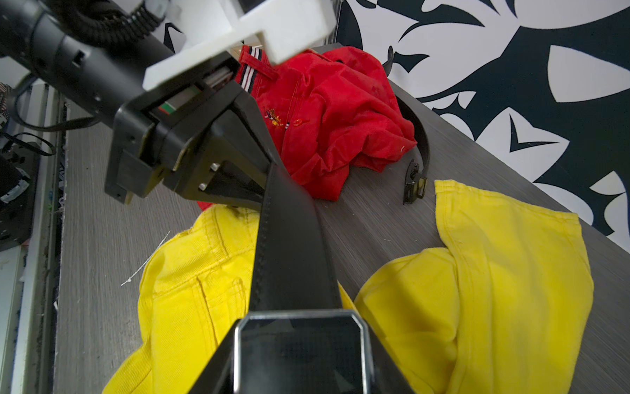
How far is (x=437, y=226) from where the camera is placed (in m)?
0.357

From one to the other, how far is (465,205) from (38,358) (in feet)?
1.821

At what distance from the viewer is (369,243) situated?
0.336 meters

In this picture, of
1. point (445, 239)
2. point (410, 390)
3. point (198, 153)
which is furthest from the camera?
point (445, 239)

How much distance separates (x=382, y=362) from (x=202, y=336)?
190 mm

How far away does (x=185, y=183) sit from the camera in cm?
14.1

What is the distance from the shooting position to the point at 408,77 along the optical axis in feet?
1.999

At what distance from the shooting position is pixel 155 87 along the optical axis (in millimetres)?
110

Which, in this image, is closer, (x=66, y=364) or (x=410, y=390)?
(x=410, y=390)

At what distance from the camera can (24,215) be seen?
11.83 inches

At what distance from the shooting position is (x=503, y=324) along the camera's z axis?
0.863 ft

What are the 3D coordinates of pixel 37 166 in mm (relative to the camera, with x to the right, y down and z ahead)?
(-426, -43, 338)

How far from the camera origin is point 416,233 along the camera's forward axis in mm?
353

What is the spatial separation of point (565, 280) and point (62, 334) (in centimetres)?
58.7

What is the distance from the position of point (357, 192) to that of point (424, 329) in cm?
20.3

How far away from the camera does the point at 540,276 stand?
0.308 m

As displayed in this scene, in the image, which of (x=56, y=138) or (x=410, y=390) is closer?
(x=410, y=390)

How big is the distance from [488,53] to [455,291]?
437 mm

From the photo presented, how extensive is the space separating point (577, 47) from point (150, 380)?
2.181 ft

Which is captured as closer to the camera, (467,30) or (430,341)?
(430,341)

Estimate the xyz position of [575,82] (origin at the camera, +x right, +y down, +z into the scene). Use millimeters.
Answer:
(396, -163, 379)

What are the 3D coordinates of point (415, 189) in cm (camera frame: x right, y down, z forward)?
(15.5, -1.2, 37.6)

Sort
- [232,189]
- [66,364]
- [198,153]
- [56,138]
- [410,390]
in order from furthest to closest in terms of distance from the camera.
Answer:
[56,138] > [66,364] > [232,189] > [198,153] > [410,390]
